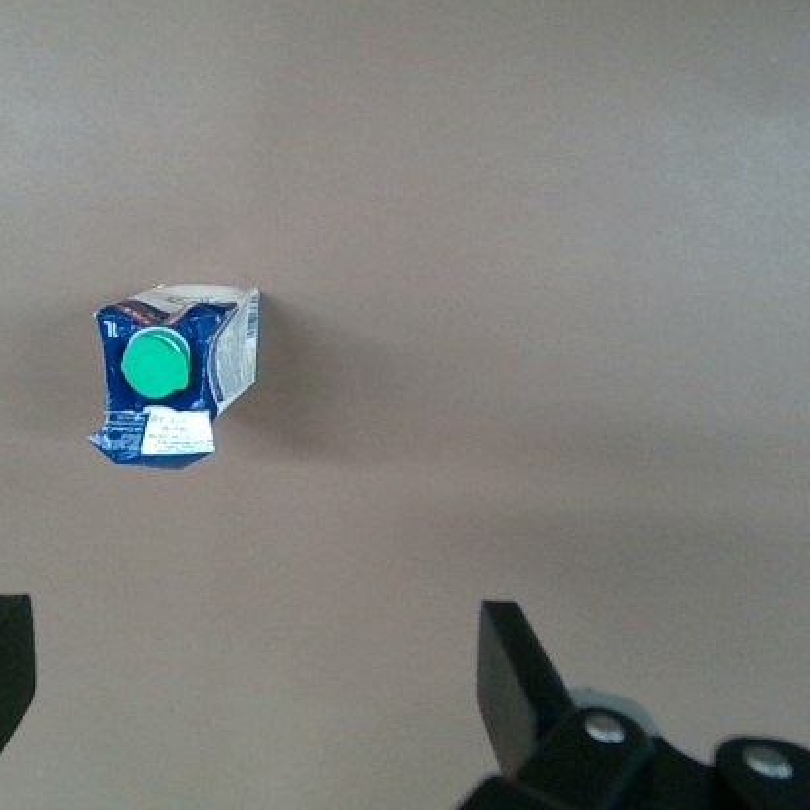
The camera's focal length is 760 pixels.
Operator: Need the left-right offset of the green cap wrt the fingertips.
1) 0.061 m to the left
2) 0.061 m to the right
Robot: 1)
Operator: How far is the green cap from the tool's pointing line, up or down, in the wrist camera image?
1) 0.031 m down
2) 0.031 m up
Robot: 2)
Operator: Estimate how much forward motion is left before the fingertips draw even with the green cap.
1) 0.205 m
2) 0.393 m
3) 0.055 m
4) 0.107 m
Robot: 1)
